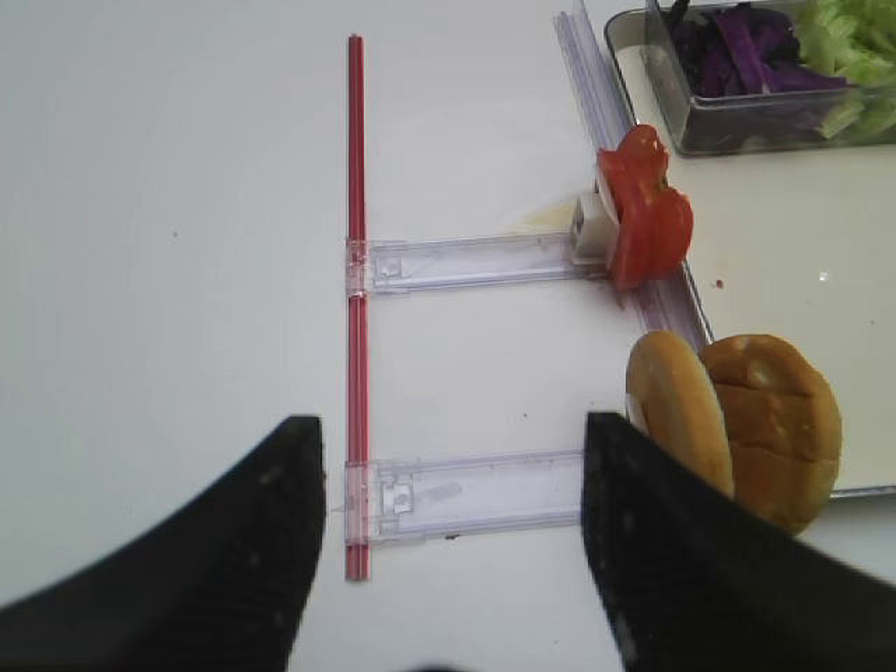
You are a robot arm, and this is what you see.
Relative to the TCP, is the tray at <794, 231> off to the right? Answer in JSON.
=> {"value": true}
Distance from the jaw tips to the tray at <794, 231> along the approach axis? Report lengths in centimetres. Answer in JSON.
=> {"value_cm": 29.8}
